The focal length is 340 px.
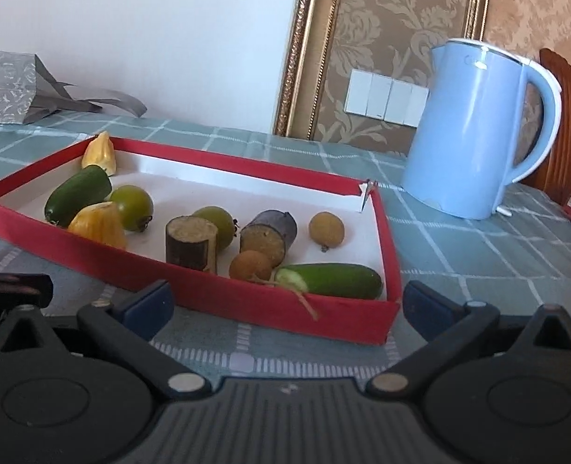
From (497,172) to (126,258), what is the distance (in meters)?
0.44

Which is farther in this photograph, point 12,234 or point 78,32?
point 78,32

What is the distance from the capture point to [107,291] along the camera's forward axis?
7.86 inches

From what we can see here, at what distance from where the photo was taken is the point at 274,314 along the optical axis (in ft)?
0.63

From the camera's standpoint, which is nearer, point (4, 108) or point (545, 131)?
point (545, 131)

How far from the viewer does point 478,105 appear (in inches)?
14.67

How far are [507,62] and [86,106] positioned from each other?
28.09 inches

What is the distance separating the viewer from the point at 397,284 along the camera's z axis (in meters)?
0.20

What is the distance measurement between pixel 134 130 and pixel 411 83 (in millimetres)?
543

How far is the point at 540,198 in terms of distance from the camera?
0.59 m

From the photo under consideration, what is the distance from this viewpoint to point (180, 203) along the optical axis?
313 millimetres

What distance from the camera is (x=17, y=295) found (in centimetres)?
11.8

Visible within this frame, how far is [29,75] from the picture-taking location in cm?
39.9

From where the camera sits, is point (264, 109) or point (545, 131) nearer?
point (545, 131)

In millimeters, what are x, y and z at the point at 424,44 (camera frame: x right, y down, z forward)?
(290, -380, 600)

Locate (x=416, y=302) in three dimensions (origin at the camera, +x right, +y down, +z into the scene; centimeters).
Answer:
(4.6, 2.5, 11.4)

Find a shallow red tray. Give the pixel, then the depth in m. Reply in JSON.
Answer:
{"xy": [251, 303], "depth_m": 0.188}

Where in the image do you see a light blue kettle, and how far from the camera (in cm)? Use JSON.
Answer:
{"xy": [480, 132], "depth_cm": 38.4}

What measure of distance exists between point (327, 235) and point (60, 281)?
0.664ft
